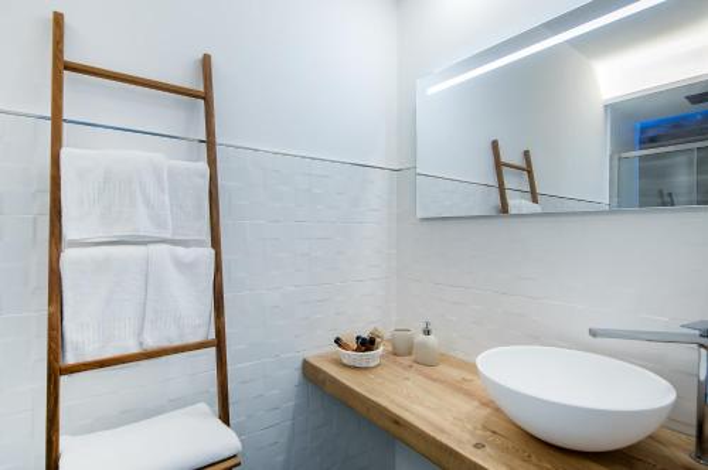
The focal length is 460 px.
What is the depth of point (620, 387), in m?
1.26
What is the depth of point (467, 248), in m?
1.79
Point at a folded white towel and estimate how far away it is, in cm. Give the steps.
Pixel: (102, 300)
Endpoints: (92, 358), (112, 247)
Apparent size = √((112 - 92)² + (358 - 247)²) = 113 px
Physical size ≈ 32.2 cm
Distance from the camera = focal length · physical size / apparent size = 460 · 32.2 / 113 = 131.1 cm
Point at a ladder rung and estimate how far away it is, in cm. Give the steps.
Pixel: (135, 357)
Endpoints: (60, 370), (215, 341)
Apparent size = √((215 - 60)² + (370 - 341)²) = 158 px
Physical size ≈ 44.7 cm
Distance from the camera = focal length · physical size / apparent size = 460 · 44.7 / 158 = 130.1 cm
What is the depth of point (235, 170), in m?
1.65
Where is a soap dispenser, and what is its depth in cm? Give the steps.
Pixel: (426, 347)
Endpoints: (425, 322), (426, 364)
Apparent size = √((426 - 425)² + (364 - 322)²) = 42 px
Physical size ≈ 15.9 cm
Distance from the camera = focal length · physical size / apparent size = 460 · 15.9 / 42 = 174.1 cm
